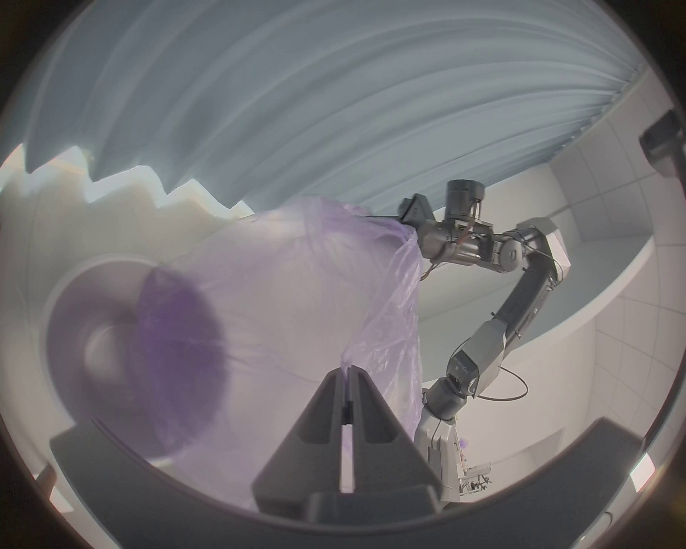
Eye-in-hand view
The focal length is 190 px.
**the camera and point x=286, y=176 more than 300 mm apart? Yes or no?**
Yes.

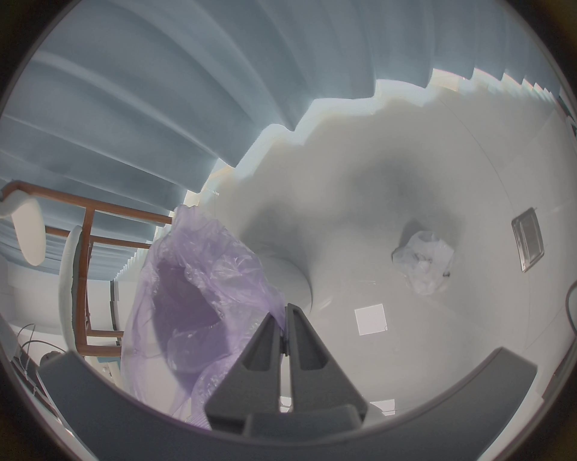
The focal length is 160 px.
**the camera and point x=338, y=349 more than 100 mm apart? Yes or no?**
Yes.

